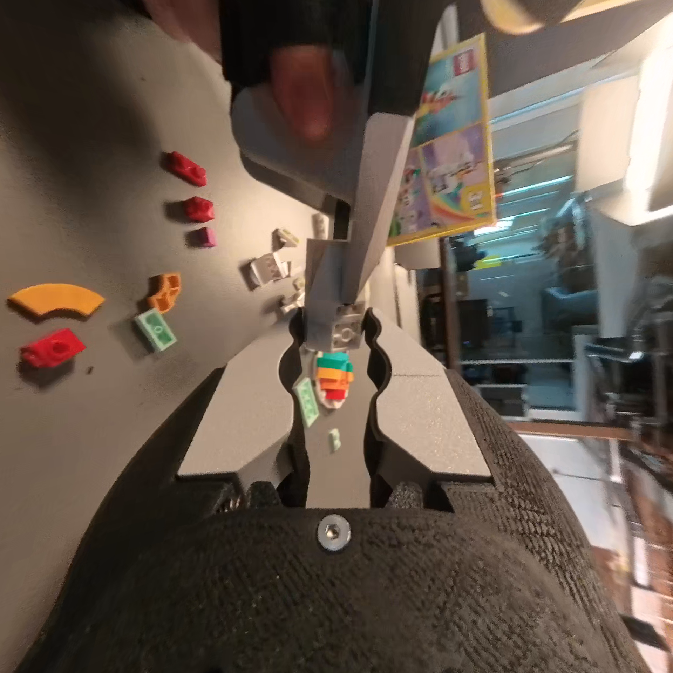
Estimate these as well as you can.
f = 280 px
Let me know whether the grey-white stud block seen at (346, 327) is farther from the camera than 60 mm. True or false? True
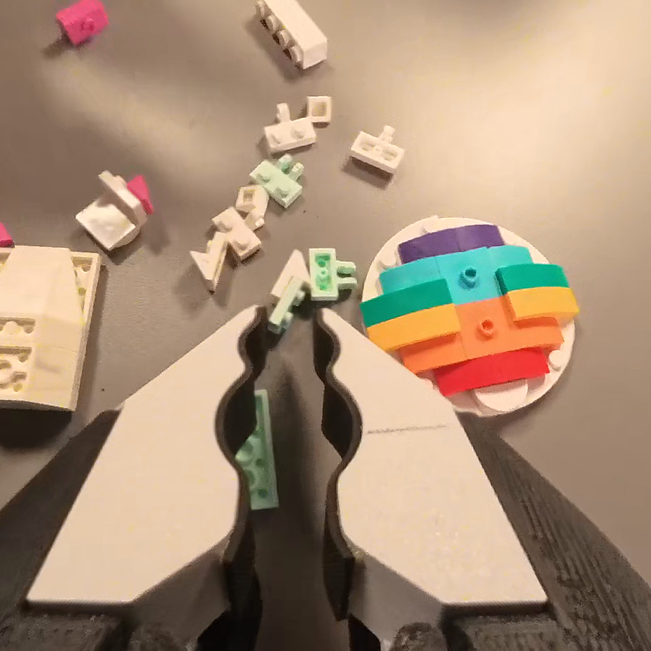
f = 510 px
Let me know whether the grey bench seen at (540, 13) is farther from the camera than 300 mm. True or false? False
